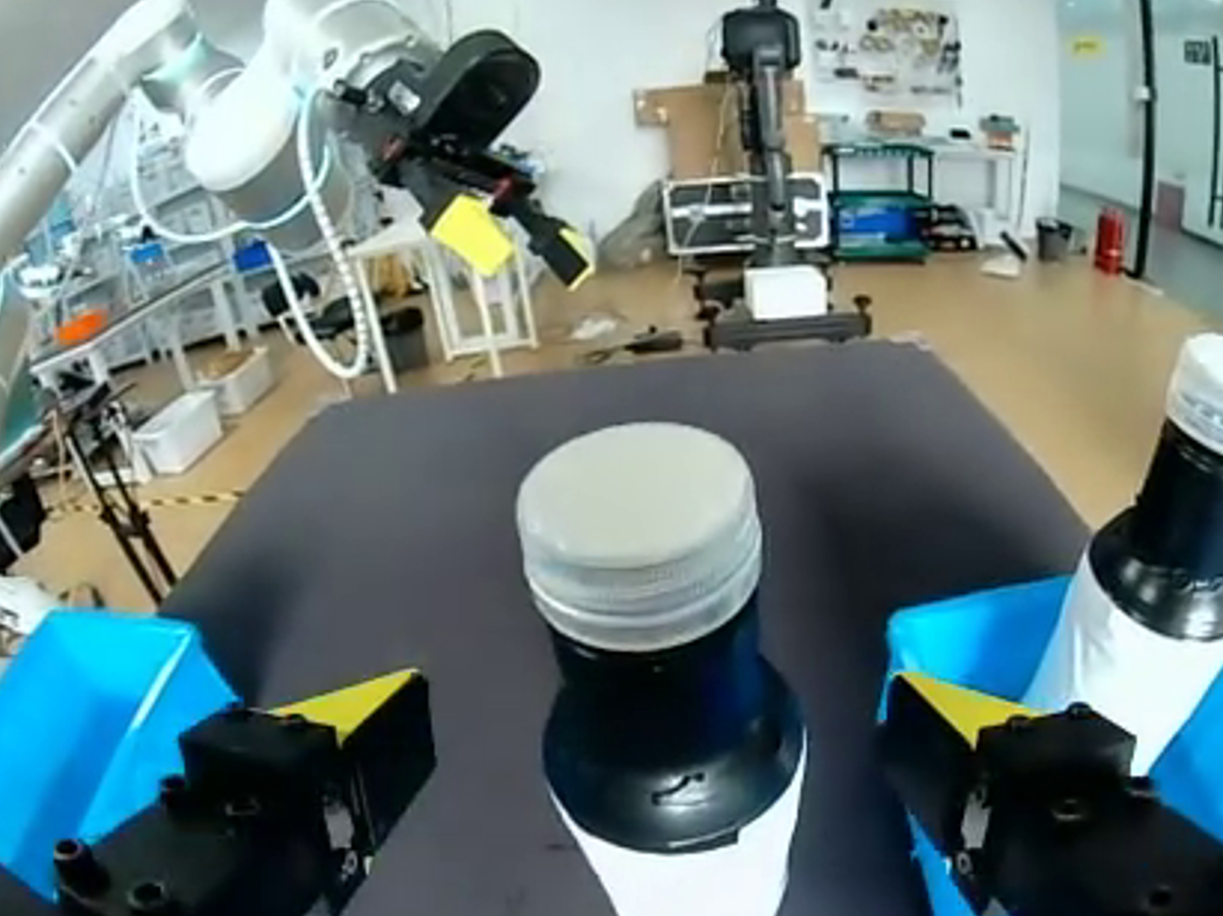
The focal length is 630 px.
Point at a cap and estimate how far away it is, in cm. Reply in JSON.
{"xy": [638, 518], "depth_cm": 9.3}
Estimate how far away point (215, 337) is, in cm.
371.8
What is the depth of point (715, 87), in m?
3.436
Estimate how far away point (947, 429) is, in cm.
48.7
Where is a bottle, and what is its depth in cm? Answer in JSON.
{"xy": [676, 736], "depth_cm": 10.8}
